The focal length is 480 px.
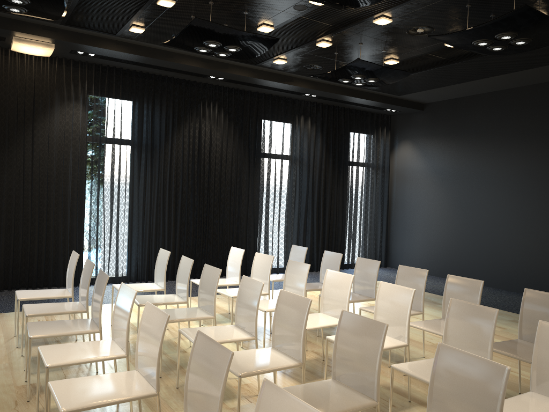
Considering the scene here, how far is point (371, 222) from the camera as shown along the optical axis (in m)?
10.6

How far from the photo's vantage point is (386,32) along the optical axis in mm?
6055

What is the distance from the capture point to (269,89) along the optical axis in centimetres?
883

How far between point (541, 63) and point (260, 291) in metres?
6.00

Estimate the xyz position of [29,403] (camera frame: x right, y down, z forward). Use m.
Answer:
(-1.74, 1.40, 3.37)

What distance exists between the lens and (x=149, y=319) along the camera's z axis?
109 inches

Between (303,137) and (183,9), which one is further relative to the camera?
(303,137)

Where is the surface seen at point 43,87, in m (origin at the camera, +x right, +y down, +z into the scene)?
(-3.42, -1.75, 7.04)

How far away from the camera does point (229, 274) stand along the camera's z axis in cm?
602

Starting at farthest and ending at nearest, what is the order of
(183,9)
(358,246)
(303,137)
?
(358,246) > (303,137) > (183,9)

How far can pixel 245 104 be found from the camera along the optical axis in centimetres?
885

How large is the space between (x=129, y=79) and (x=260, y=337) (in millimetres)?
4809

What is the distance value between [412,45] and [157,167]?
4352 mm

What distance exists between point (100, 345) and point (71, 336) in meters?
1.95

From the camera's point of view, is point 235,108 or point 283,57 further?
point 235,108

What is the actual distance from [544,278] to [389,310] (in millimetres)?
5643

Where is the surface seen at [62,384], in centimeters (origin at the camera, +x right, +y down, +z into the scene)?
(-114, 97, 257)

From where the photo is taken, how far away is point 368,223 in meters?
10.6

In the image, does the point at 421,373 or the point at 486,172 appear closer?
the point at 421,373

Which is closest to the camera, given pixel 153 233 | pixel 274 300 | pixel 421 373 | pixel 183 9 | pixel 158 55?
pixel 421 373

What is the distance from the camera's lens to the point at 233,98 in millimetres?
8628

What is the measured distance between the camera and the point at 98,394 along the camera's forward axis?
8.12ft

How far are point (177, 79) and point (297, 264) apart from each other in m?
4.61
